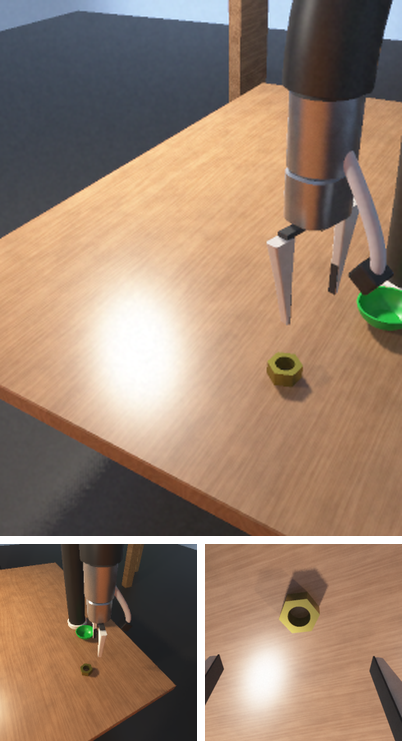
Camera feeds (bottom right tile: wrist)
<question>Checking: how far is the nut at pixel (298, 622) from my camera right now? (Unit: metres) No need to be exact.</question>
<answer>0.22</answer>
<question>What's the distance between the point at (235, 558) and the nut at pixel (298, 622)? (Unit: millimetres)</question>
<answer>92</answer>
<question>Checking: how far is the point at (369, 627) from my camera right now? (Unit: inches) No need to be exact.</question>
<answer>9</answer>
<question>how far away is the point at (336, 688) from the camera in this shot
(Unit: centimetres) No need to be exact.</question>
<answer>30</answer>
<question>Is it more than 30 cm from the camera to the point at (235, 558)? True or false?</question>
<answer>false</answer>
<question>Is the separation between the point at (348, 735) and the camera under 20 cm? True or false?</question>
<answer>false</answer>
